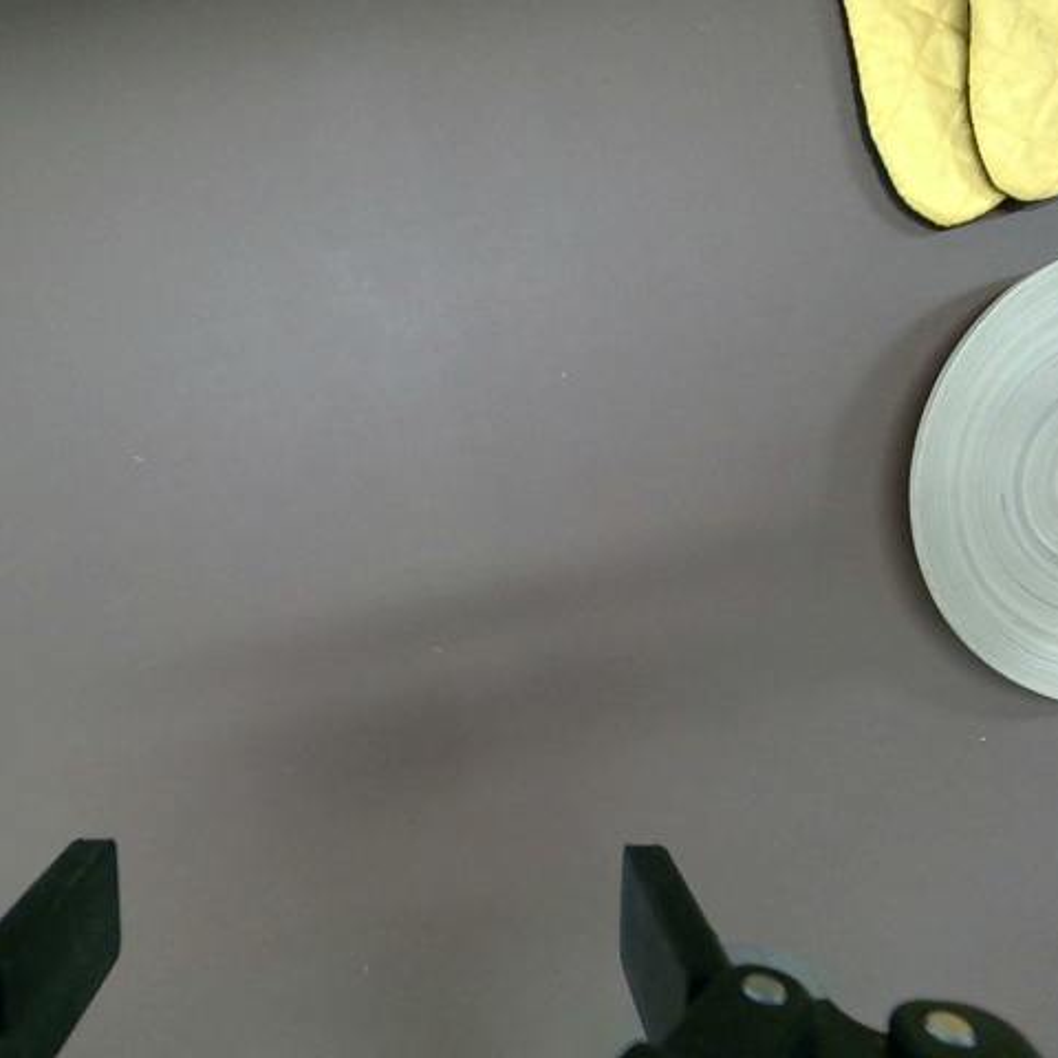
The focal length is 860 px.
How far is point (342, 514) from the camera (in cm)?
55.6
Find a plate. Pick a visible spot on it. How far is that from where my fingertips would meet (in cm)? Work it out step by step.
Where the fingertips would meet: pixel (374, 861), depth ~ 16.4 cm
Plate: pixel (1021, 439), depth ~ 54.3 cm
Ahead = object depth - fingertip depth = 54.3 - 16.4 = 37.9 cm
Right of the fingertips ~ 39.1 cm
Down from the fingertips ~ -12.6 cm
Distance = sqrt(ahead**2 + right**2 + down**2) = sqrt(37.9**2 + 39.1**2 + (-12.6)**2) = 55.9 cm
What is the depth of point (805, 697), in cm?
57.8
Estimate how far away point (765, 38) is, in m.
0.523
